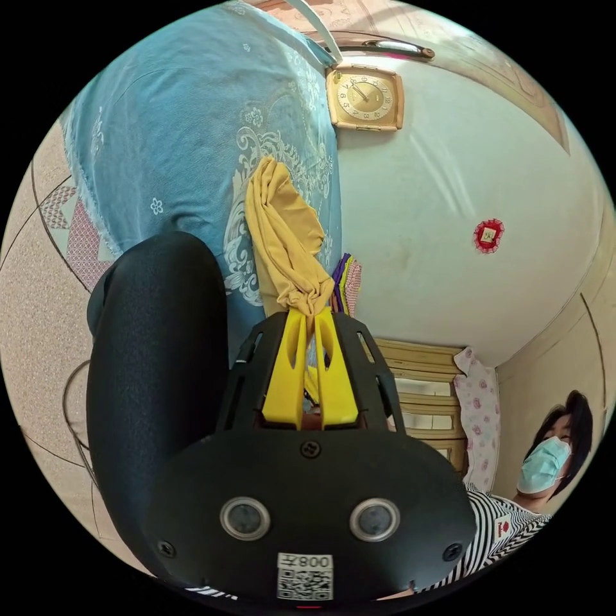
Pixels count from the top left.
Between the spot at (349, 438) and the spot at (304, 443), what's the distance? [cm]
1.5 centimetres
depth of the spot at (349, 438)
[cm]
5.0 centimetres
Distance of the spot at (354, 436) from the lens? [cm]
5.1 centimetres
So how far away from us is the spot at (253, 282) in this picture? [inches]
12.8 inches
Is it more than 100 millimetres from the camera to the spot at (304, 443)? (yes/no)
no
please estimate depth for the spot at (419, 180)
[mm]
822 millimetres
